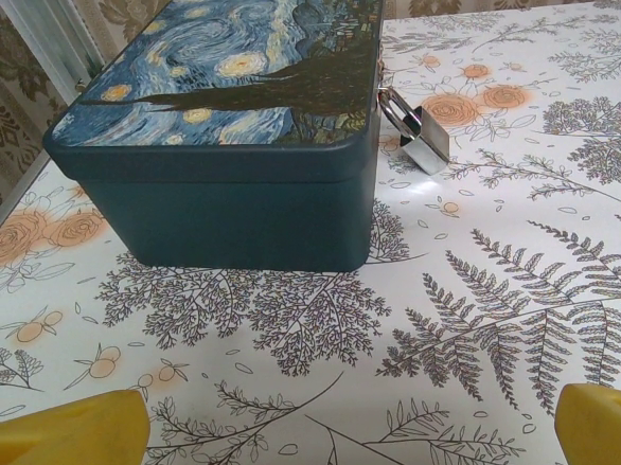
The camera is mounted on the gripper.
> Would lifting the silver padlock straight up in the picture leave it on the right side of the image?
yes
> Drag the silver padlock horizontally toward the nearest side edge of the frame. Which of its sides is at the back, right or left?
left
